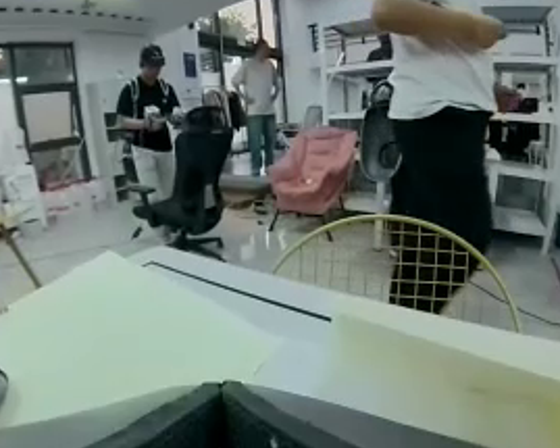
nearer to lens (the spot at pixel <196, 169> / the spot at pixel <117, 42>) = the spot at pixel <196, 169>
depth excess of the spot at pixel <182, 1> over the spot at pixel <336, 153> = 88 centimetres
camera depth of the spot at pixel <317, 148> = 289 centimetres
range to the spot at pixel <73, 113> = 381 centimetres
